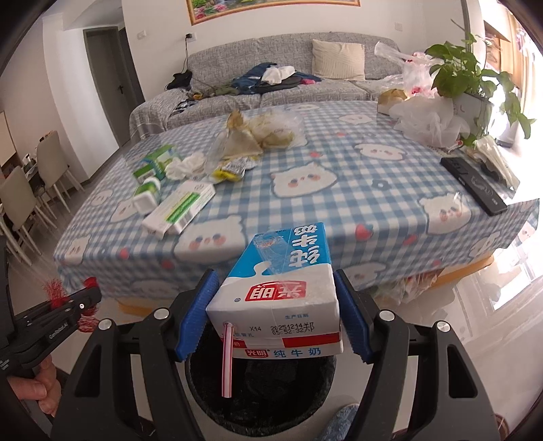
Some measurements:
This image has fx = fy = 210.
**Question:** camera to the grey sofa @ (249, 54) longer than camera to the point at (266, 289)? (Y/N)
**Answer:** Y

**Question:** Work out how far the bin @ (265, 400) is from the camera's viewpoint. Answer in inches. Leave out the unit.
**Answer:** 15.8

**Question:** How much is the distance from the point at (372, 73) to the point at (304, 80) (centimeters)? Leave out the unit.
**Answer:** 71.2

